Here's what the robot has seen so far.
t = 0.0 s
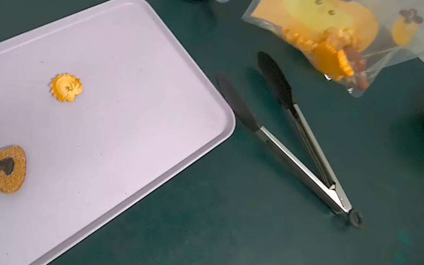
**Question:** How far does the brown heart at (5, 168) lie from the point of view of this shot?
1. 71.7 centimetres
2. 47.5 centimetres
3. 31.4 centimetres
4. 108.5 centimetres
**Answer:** 3

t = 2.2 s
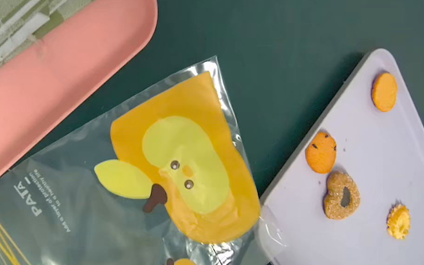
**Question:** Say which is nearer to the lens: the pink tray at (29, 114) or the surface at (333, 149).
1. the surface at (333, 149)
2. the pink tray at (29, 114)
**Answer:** 2

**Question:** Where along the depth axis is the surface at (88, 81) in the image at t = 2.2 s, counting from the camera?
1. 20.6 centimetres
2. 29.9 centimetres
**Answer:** 1

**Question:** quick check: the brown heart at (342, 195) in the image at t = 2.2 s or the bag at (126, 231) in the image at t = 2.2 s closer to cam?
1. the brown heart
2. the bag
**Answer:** 2

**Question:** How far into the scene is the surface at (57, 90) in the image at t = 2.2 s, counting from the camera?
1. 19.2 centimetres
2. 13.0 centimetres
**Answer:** 1

